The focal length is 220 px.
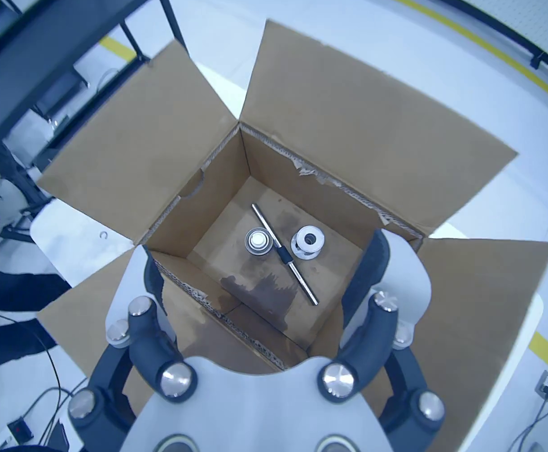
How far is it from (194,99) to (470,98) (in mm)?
1768

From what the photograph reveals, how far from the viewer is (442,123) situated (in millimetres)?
209

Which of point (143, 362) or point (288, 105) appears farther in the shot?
point (288, 105)

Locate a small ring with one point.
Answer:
(103, 236)

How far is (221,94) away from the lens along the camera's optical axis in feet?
1.687

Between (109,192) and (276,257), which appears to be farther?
(276,257)

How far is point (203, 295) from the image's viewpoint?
0.286 m

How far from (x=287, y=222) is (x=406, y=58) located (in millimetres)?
1641

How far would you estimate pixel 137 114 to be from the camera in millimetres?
235

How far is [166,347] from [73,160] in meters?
0.255

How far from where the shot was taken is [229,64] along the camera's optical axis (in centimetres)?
132.6

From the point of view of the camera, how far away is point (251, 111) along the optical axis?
0.296 meters

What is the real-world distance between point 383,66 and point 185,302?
5.678 feet

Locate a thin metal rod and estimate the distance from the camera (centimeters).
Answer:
(283, 254), 40.5 centimeters

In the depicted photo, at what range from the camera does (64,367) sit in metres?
0.971

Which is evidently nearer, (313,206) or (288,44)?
(288,44)

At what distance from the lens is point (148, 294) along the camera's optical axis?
0.083 meters

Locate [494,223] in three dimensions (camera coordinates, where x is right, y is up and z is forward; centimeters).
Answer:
(113.7, 0.7, 108.2)

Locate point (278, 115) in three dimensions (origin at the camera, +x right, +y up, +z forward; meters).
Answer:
(0.005, 0.143, 0.281)
